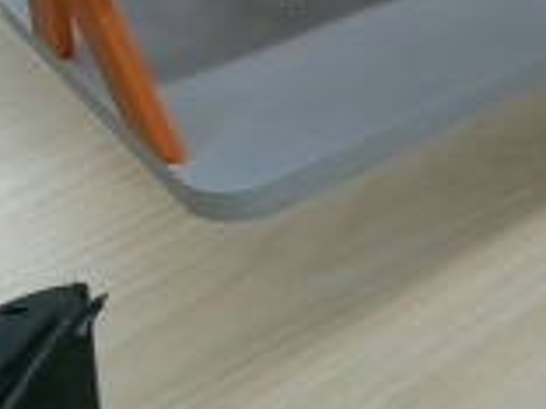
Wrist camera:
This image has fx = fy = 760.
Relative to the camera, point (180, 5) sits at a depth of 371 mm.
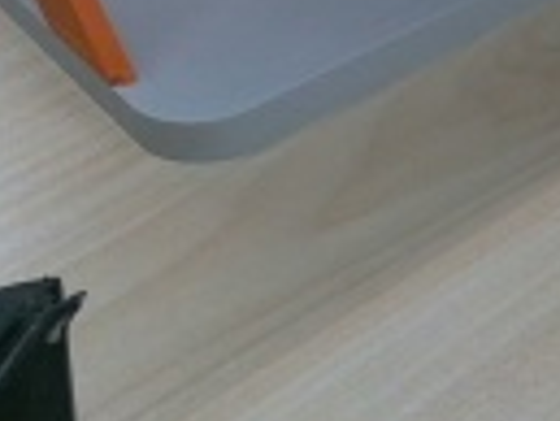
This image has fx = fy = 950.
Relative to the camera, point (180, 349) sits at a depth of 188 mm.
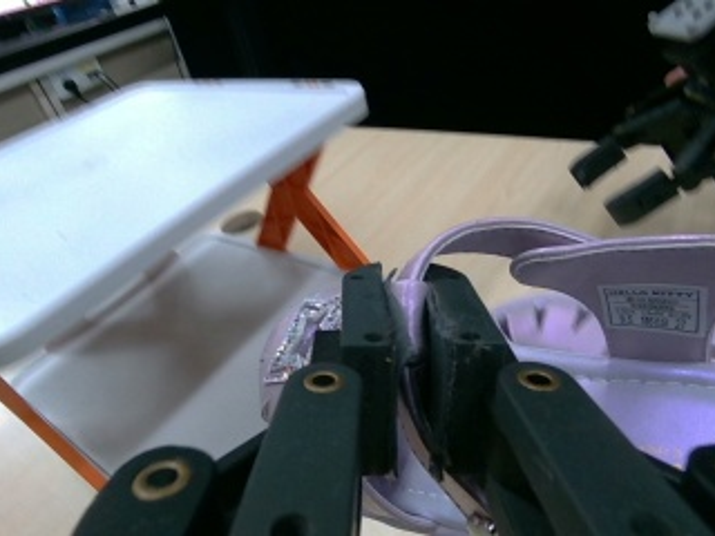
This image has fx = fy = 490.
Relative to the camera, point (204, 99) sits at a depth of 334 mm.
